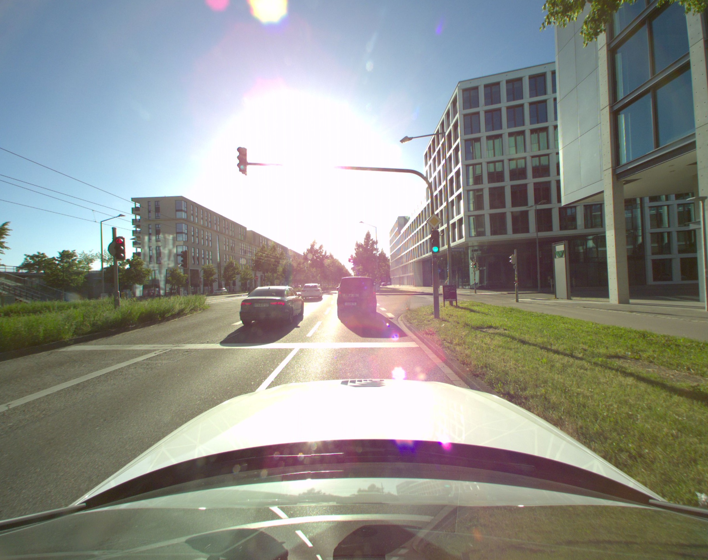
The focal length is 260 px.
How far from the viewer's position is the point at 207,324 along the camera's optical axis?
404 inches

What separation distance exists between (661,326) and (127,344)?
1550 centimetres

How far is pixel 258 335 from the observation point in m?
7.87

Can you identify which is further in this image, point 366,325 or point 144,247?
point 144,247

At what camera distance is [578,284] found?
36423 millimetres

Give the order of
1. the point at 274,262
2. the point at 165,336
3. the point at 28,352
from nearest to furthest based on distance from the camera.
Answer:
the point at 28,352 < the point at 165,336 < the point at 274,262

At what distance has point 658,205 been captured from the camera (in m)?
34.5

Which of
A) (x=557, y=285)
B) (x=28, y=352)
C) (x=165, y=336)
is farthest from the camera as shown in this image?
(x=557, y=285)

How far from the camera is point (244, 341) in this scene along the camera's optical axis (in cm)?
699

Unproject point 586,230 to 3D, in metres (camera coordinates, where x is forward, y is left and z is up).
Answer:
(32.15, -27.55, 5.71)

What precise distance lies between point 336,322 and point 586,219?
37017 mm

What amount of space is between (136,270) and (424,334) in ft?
146

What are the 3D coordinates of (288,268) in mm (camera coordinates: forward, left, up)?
(74220, 19893, 2683)

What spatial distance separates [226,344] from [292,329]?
7.32 feet

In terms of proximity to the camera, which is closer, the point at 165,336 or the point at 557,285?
the point at 165,336

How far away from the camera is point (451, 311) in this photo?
11452 mm

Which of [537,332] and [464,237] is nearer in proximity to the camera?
[537,332]

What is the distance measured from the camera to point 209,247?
80.0m

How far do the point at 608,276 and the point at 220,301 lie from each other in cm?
2789

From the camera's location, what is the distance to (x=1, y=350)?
575 centimetres

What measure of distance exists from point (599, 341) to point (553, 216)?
34754 mm

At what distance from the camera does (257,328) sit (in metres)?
8.99

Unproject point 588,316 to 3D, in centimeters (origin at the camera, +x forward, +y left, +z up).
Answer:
(1060, -917, -151)
